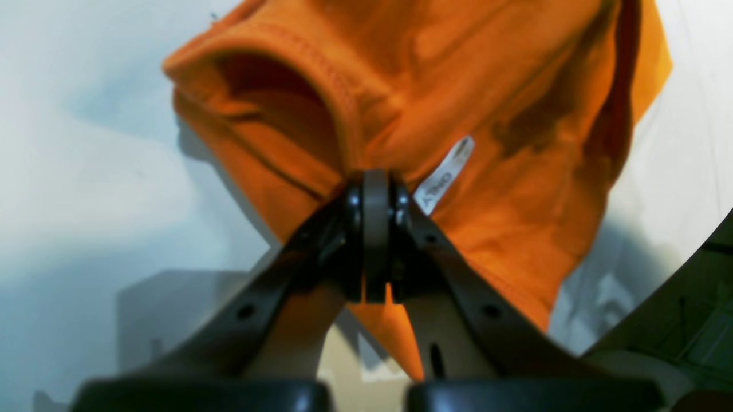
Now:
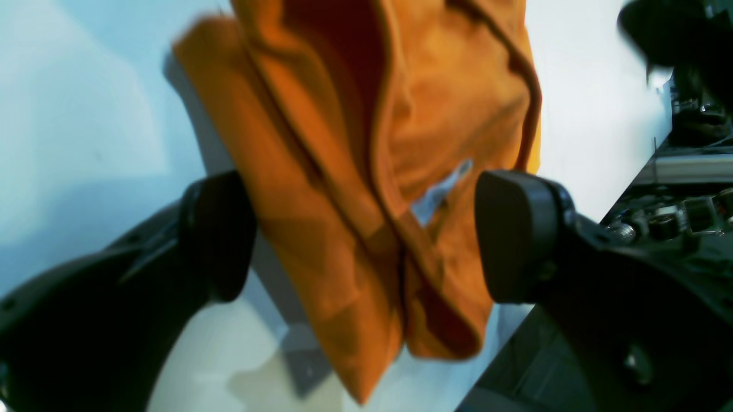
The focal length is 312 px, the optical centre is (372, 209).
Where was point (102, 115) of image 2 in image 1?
[131, 167]
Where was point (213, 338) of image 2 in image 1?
hidden
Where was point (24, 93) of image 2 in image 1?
[79, 164]
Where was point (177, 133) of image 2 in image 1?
[187, 167]
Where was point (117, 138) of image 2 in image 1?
[145, 181]
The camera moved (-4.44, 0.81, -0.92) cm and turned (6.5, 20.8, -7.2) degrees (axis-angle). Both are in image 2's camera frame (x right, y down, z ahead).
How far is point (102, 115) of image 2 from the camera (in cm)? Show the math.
In image 1: (131, 167)
Lens distortion: small
With the camera's turn undone = (131, 167) rotated by (-6.5, -20.8, 7.2) degrees = (-116, 138)
Disparity in x = -116 − 102 = -218 px
Pixels from centre = -116 − 372 = -488 px
Depth = (focal length × move right − pixels from centre × move ahead) ÷ disparity = (312 × (-4.44) − (-488) × (-0.92)) ÷ (-218) = (-1385.28 − 448.96) ÷ (-218) = -1834.24 ÷ (-218) = 8.4 cm
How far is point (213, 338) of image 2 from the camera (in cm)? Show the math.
In image 1: hidden, so can't triangulate
Depth ≈ 10.6 cm
